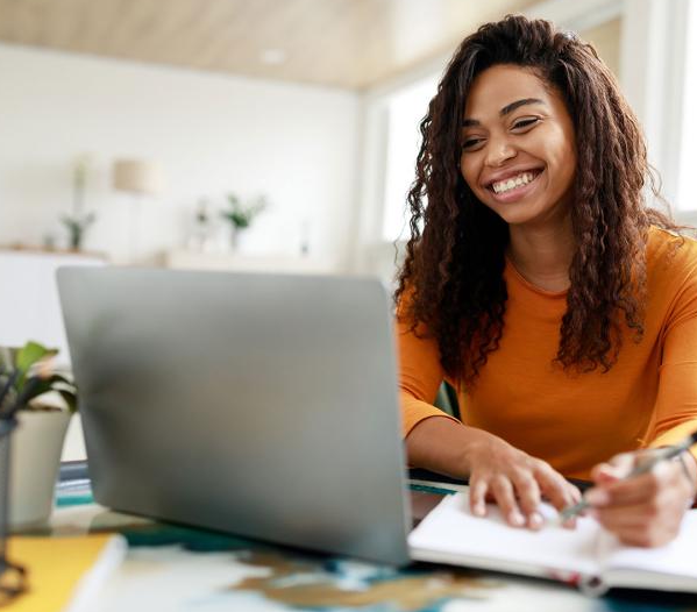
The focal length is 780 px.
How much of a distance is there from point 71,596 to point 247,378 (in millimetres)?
195

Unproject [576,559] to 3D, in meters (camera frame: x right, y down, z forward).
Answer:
(0.17, 0.18, 0.56)

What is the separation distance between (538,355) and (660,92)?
3.17 meters

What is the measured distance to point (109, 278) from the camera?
665 mm

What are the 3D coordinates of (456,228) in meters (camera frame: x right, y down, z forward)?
(0.19, -0.13, 1.35)

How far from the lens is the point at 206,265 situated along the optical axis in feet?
20.7

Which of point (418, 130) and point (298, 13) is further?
point (298, 13)

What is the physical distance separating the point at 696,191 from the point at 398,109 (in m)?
3.40

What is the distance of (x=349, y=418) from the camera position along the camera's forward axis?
0.56 m

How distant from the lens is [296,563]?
594mm

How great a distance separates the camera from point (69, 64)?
620 centimetres

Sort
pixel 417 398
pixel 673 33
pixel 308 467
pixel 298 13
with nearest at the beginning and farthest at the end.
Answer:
pixel 308 467, pixel 417 398, pixel 673 33, pixel 298 13

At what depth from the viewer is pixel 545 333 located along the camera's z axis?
1251 mm

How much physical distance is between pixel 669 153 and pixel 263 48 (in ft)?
10.6

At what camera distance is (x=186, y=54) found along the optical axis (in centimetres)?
607

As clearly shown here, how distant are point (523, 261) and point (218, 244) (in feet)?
18.1

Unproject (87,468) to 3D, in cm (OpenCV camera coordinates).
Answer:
(-25, 16, 74)

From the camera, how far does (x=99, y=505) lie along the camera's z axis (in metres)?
0.74

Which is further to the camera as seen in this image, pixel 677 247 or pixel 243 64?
pixel 243 64

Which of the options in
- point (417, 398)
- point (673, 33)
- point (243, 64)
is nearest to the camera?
point (417, 398)

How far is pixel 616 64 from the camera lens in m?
4.28

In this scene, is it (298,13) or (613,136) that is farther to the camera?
(298,13)

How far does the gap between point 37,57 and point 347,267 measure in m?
3.08
